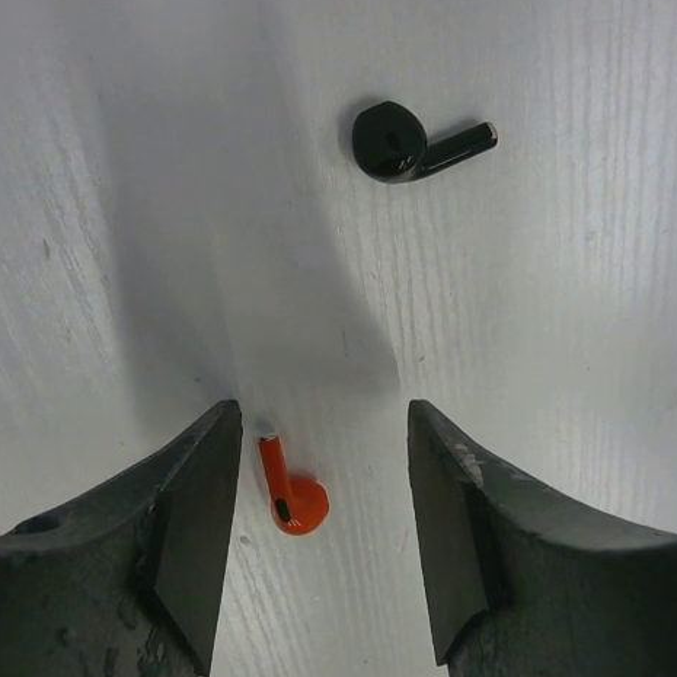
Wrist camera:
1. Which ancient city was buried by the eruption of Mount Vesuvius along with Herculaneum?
Pompeii was buried along with Herculaneum in AD 79.
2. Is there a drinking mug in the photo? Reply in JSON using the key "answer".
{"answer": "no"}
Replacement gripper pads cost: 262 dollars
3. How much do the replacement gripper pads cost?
262 dollars
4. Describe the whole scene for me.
Two earbuds, one black and one red, lie apart on a pale surface with a wood-like grain. Two dark gripper fingers reach in from the bottom corners, with the red earbud between them. A soft shadow falls across the surface.
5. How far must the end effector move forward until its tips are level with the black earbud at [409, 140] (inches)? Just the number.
1.0
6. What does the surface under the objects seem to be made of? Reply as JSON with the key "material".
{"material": "wood or a wood-grain laminate"}
